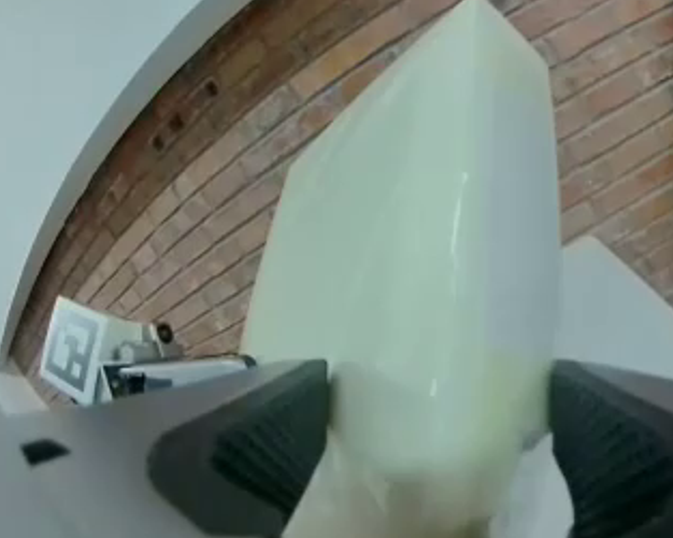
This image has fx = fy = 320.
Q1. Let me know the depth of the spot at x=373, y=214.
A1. The spot at x=373, y=214 sits about 111 millimeters away.

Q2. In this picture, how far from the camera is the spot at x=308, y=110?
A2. Close to 550 millimeters.

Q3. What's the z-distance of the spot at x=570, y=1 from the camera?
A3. Close to 318 millimeters.

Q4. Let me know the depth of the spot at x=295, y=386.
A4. Estimated at 89 millimeters.

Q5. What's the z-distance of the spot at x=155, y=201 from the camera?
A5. 760 millimeters or so.

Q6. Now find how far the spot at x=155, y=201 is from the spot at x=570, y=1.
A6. Close to 950 millimeters.

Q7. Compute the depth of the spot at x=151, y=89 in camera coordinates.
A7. I'd estimate 559 millimeters.

